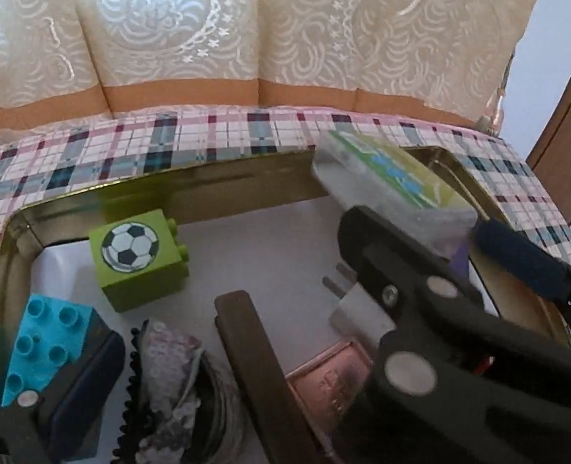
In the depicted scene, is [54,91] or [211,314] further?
[54,91]

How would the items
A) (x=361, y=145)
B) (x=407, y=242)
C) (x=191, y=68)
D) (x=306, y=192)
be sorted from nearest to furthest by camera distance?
1. (x=407, y=242)
2. (x=361, y=145)
3. (x=306, y=192)
4. (x=191, y=68)

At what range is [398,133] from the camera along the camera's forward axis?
298mm

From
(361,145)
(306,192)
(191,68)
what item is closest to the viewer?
(361,145)

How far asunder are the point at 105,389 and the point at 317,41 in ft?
0.950

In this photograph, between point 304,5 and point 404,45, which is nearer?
point 304,5

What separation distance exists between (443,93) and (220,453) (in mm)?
387

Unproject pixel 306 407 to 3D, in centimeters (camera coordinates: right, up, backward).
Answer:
(1.0, -7.1, -11.0)

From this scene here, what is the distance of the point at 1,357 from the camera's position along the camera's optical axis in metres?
0.079

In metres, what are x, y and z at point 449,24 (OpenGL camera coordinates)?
(0.170, 0.205, -0.219)

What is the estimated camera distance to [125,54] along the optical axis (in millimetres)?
205

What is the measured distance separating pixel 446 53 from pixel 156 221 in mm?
321

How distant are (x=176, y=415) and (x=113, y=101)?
0.896 feet

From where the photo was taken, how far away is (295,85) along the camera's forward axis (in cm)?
27.4

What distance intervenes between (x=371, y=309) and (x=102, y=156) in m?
0.226

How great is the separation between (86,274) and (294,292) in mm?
113

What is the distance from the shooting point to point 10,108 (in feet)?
0.637

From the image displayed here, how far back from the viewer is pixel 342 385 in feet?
0.376

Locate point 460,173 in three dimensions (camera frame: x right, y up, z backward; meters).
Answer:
(0.127, 0.043, -0.193)

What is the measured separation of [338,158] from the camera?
13.7cm

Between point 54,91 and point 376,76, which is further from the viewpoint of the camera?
point 376,76

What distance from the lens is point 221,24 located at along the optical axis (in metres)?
0.203

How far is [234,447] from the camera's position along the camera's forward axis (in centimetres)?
8.7
